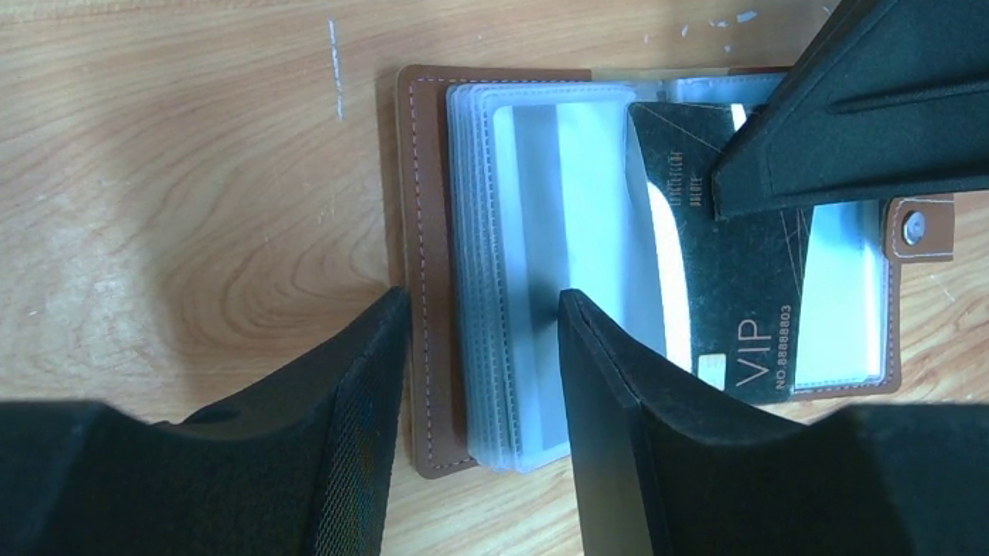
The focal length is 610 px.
- Which side edge of the image is the dark rectangular plastic VIP card at x=742, y=252 close to, right or left?
- right
- Which direction in the picture, right or left, would the dark rectangular plastic VIP card at x=742, y=252 travel if it were pushed directly away from the gripper?
- right
